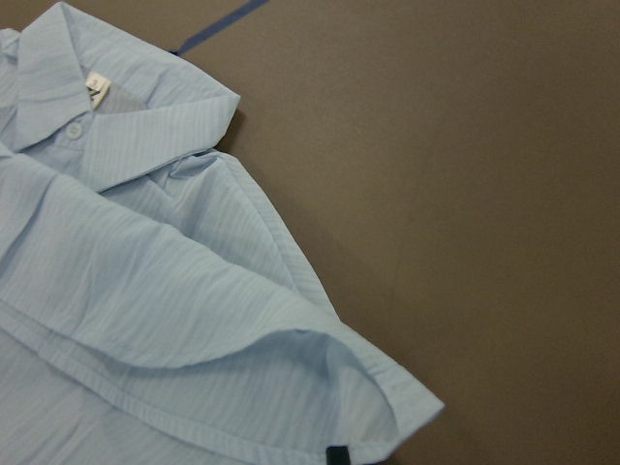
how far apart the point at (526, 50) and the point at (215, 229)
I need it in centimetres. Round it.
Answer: It's about 21 cm.
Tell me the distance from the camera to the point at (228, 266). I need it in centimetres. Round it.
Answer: About 22 cm from the camera.
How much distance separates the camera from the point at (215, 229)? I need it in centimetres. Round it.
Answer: Roughly 26 cm.
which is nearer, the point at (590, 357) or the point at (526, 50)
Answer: The point at (590, 357) sits closer.
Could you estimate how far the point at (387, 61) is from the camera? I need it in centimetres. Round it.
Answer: 28 cm, roughly.
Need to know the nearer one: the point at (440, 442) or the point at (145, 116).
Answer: That's the point at (440, 442).
